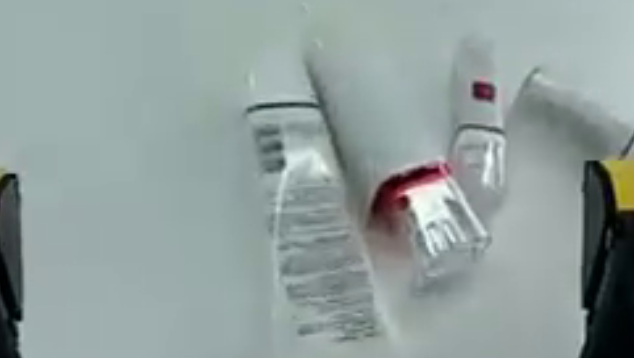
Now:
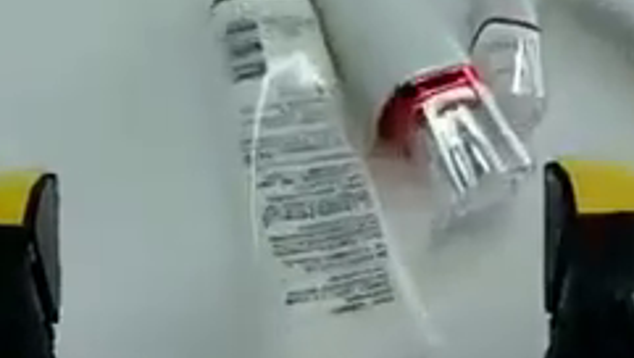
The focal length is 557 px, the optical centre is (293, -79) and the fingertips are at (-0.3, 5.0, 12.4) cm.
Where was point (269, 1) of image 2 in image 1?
[289, 111]
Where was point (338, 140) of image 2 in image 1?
[340, 217]
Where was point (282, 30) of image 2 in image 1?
[299, 133]
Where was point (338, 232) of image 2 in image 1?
[337, 284]
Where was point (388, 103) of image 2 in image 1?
[378, 191]
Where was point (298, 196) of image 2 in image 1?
[308, 257]
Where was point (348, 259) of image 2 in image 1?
[344, 303]
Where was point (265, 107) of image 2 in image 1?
[285, 191]
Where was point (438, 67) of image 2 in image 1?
[418, 163]
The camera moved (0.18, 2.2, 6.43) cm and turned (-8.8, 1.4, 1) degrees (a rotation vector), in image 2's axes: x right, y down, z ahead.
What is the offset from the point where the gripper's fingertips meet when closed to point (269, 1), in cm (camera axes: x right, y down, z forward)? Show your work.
Match in image 1: (289, 111)
Lens distortion: too large to triangulate
Estimated depth: about 22.2 cm
Right of the camera = (x - centre x) * depth / focal length = (269 - 293) * 22.2 / 557 = -1.0 cm
Down from the camera = (y - centre y) * depth / focal length = (1 - (-79)) * 22.2 / 557 = 3.2 cm
From the fingertips = (right, down, depth) - fingertips = (-1.0, 3.2, 22.2) - (-0.3, 5.0, 12.4) = (-0.7, -1.8, 9.8) cm
Would closing now pinch that exact spot? no
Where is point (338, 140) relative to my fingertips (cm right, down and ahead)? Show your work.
Match in image 1: (340, 217)
Lens distortion: too large to triangulate
Estimated depth: about 18.2 cm
Right of the camera: about 1.5 cm
Down from the camera: about 7.6 cm
From the fingertips = (right, down, depth) - fingertips = (1.5, 7.6, 18.2) - (-0.3, 5.0, 12.4) = (1.8, 2.6, 5.8) cm
Would closing now pinch that exact spot? no
